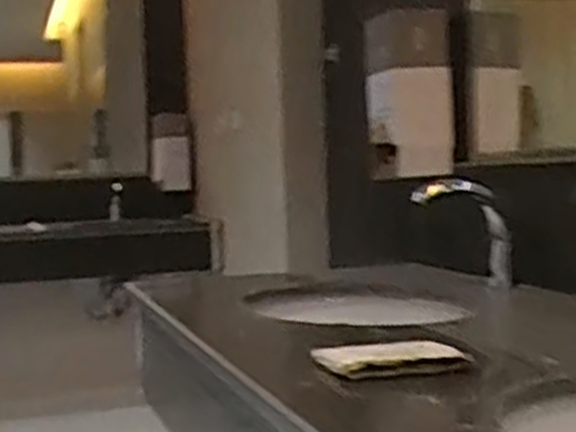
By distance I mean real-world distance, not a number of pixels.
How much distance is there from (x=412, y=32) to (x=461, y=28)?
10.3 centimetres

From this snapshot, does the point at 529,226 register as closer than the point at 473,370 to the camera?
No

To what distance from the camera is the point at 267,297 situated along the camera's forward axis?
1428 millimetres

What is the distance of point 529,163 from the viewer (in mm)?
1449

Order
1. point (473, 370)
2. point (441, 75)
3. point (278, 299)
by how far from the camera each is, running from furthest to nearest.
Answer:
point (441, 75)
point (278, 299)
point (473, 370)

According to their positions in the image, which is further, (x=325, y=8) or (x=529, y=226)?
(x=325, y=8)

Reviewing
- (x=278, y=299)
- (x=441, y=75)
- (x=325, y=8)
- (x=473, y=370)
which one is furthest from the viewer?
(x=325, y=8)

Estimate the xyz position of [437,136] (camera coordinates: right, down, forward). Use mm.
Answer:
(273, -146, 1619)

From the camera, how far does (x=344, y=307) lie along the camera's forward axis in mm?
1484

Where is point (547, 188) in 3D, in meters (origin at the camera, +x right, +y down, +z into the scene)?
(0.435, -0.046, 1.485)

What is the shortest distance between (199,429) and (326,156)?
1602 mm

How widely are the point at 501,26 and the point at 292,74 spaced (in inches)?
50.08

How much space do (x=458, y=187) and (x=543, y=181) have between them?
0.158 meters

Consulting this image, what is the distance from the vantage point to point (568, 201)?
4.866ft

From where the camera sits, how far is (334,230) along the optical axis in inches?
112.77

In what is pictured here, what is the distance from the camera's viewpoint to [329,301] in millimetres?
1475

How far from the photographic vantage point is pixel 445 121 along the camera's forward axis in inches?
63.82

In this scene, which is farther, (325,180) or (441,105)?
(325,180)

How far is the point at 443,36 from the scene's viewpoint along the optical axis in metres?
1.653

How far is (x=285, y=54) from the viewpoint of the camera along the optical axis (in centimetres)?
285.1

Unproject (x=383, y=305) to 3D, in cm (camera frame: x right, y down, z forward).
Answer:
(16.4, 15.3, 151.0)

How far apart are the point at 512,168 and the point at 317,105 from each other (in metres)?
1.454

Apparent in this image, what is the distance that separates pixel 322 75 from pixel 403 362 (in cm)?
208.2
